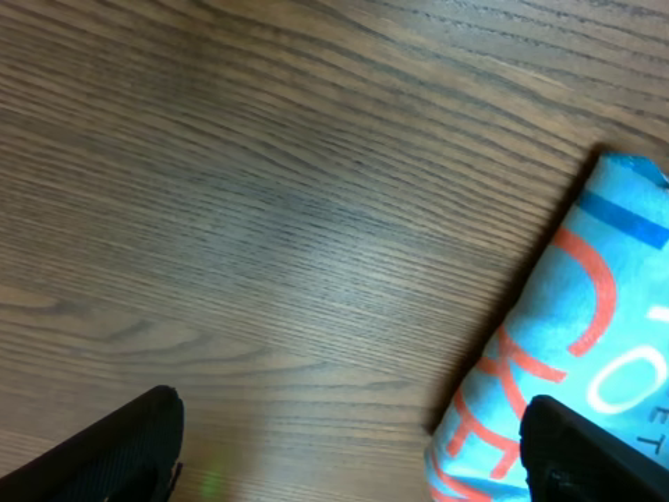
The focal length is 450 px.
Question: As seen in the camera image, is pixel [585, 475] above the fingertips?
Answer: No.

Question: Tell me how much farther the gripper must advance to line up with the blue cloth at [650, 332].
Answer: 0.08 m.

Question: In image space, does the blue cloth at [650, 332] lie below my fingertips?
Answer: No.

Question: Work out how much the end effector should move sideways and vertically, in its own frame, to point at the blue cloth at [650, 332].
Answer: Right by 0.12 m, then down by 0.04 m.

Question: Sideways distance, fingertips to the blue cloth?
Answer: Right by 0.12 m.

